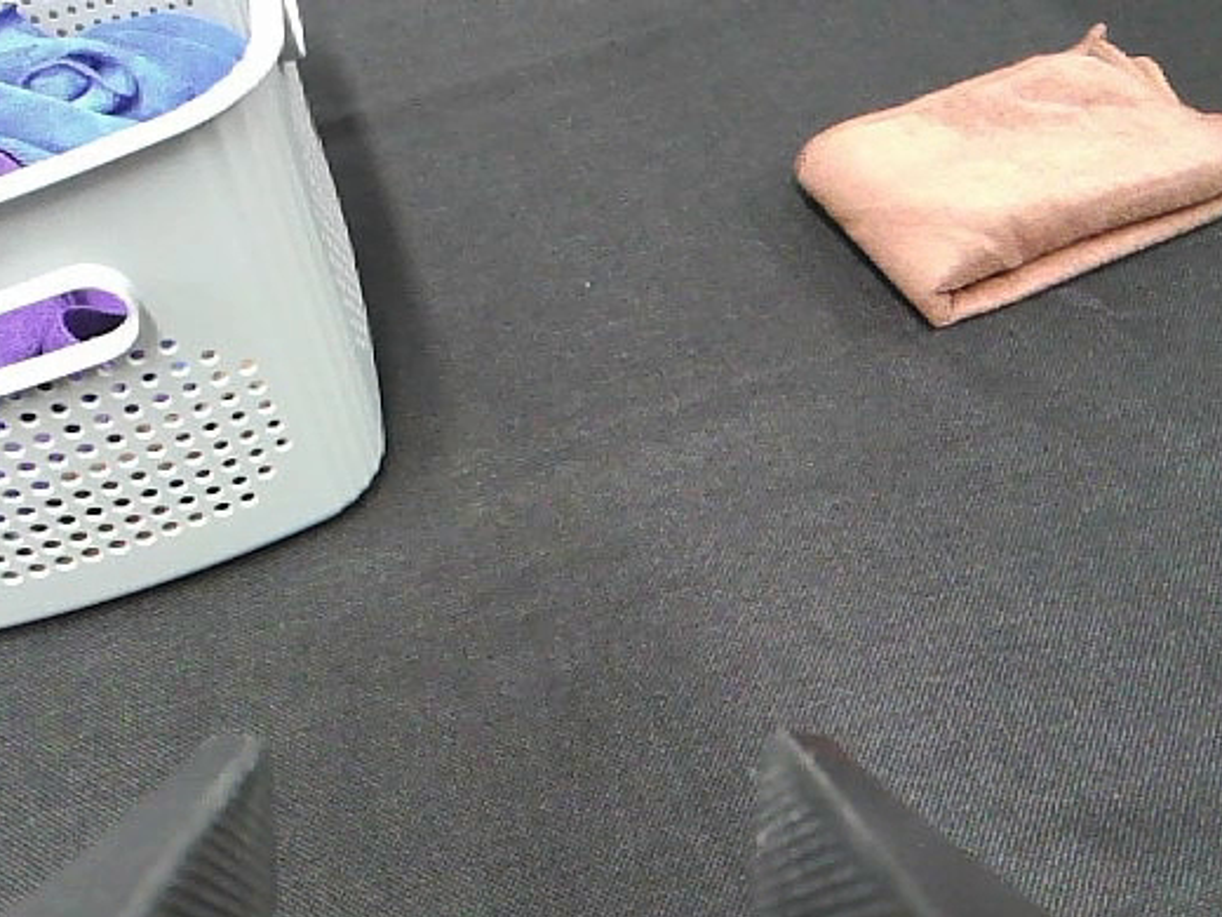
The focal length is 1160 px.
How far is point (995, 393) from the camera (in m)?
0.47
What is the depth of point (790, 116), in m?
0.61
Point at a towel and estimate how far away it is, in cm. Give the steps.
Pixel: (1032, 170)
Edge pixels: (852, 241), (1197, 110)
Size in the image = sqrt((1197 - 852)**2 + (241 - 110)**2) = 369 px
Real size ~ 16.7 cm
Distance = focal length * real size / size in the image = 1160 * 16.7 / 369 = 52.5 cm
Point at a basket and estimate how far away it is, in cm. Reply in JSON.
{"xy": [116, 445], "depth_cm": 40.1}
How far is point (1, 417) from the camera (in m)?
0.38
